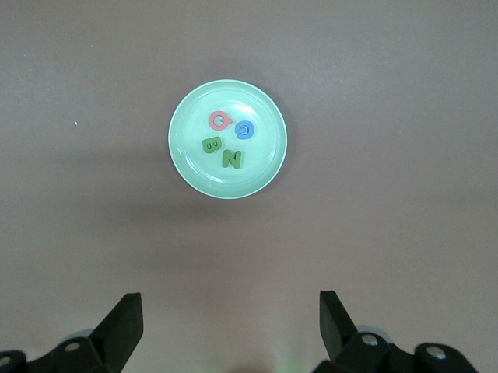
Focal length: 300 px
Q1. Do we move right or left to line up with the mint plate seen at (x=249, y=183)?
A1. right

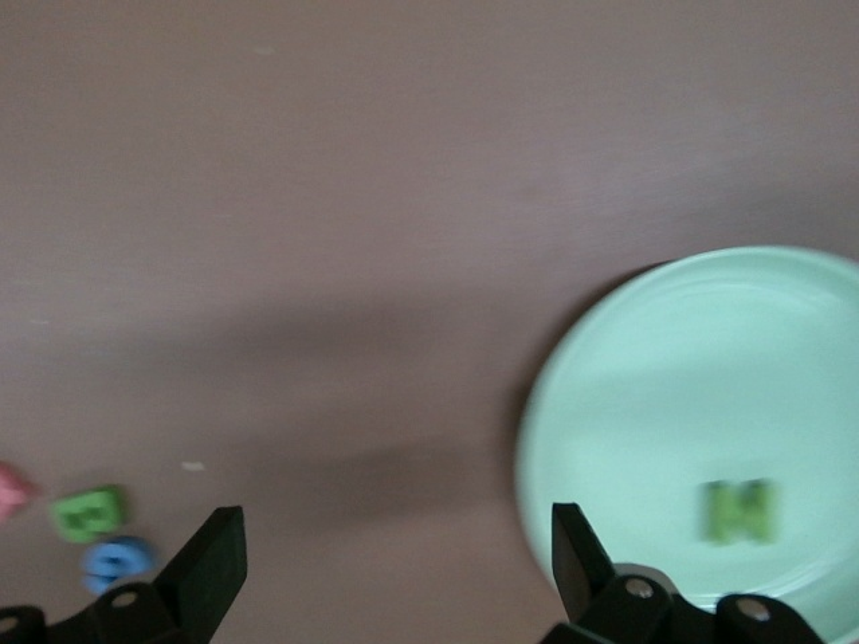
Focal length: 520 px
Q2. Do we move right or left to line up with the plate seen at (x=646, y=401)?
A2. right

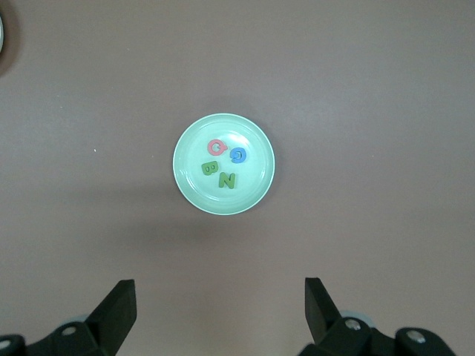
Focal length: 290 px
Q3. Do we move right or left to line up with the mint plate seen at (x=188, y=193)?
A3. left

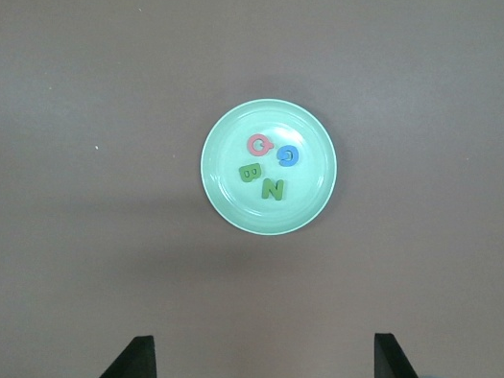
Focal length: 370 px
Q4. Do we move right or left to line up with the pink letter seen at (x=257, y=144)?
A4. left

